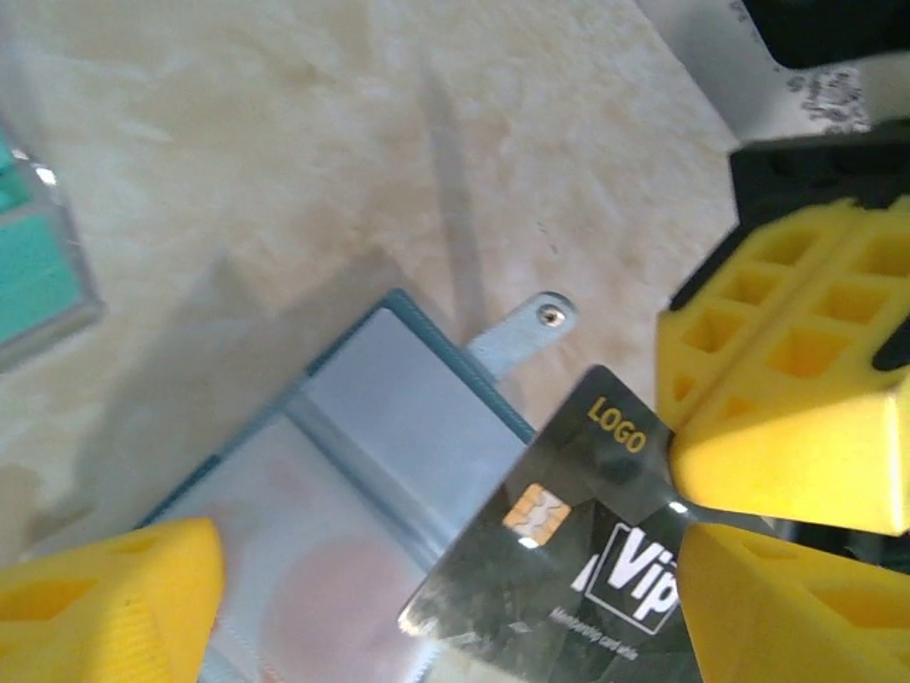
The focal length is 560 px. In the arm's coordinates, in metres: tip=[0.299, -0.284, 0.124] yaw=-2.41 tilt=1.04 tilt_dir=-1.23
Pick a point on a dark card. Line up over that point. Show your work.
Dark card: at (562, 561)
Where the gripper would land: (450, 550)
Offset right in the picture ≈ 0.020 m
Offset up in the picture ≈ -0.002 m
Picture right, in the arm's axes = (cos(yaw), sin(yaw)) = (cos(-2.41), sin(-2.41)) = (-0.744, -0.668)
Picture up, in the arm's axes = (-sin(yaw), cos(yaw)) = (0.668, -0.744)
Move = offset right · picture right + offset up · picture up = 0.020 · (-0.744, -0.668) + (-0.002) · (0.668, -0.744) = (-0.016, -0.012) m
New position = tip + move = (0.299, -0.284) + (-0.016, -0.012) = (0.283, -0.296) m
Distance to move = √((-0.016)² + (-0.012)²) = 0.02000 m
Lined up before the move (within 0.02 m)? 0.02000 ≥ 0.02, so no
